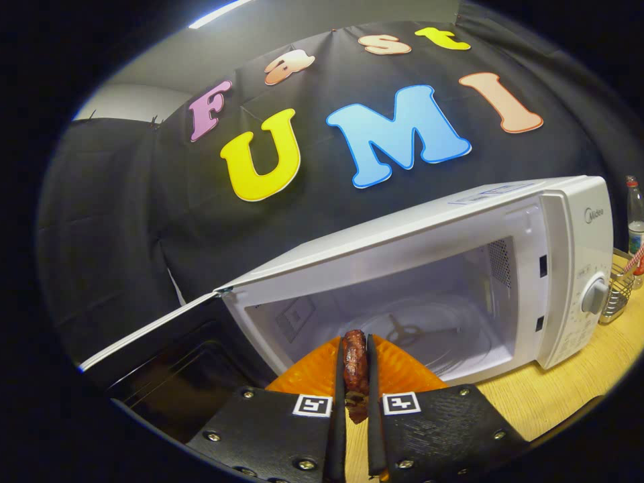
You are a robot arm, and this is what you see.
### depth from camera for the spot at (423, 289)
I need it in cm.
39.8

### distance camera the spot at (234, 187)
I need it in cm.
69.2

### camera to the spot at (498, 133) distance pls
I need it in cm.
36.7

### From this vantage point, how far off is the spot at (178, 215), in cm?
76.5

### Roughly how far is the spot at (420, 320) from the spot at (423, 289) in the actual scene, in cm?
10.2

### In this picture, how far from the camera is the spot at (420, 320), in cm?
31.4

